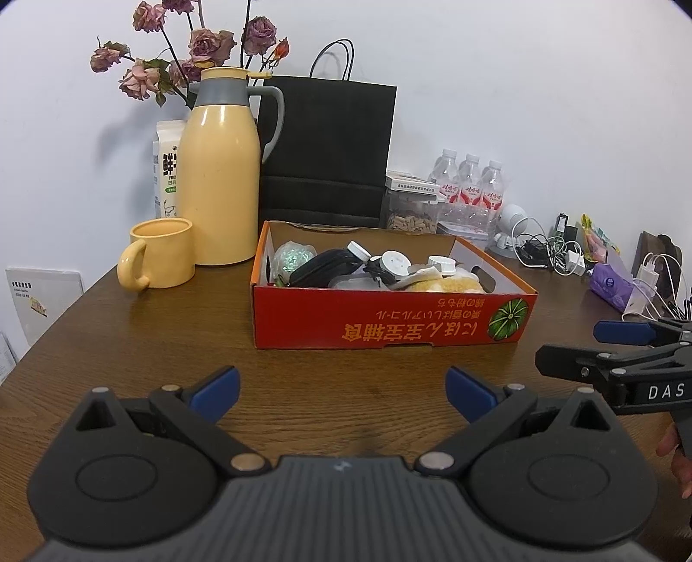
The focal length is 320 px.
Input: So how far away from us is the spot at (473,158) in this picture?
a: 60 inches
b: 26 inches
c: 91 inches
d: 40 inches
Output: b
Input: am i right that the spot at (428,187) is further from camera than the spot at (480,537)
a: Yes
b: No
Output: a
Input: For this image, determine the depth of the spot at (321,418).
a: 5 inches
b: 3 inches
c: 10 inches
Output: c
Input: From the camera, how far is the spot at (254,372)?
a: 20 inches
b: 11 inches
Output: b
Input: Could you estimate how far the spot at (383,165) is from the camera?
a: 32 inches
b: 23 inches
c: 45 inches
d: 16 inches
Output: b
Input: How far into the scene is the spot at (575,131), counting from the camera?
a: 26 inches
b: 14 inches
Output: a
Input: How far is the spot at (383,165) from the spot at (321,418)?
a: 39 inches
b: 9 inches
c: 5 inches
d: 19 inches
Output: d
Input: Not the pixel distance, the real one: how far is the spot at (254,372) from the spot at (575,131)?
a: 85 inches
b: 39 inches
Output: b
